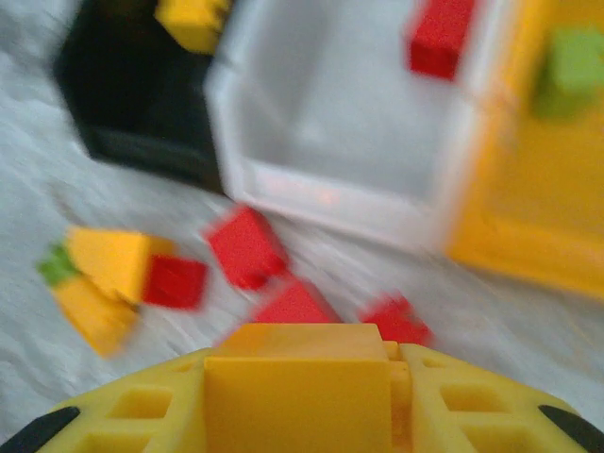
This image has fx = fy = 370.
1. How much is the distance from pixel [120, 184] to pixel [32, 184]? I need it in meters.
The distance from pixel [120, 184] to pixel [32, 184] is 0.095m.
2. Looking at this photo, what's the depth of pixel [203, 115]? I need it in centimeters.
Along the camera's viewing axis, pixel [203, 115] is 18.6cm out.
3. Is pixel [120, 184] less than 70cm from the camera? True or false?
True.
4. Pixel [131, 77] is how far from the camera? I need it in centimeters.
From the lens, pixel [131, 77] is about 26.3cm away.
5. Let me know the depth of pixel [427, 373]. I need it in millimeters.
Looking through the camera, pixel [427, 373] is about 74mm away.
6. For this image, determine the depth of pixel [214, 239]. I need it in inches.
The estimated depth of pixel [214, 239] from the camera is 8.4in.
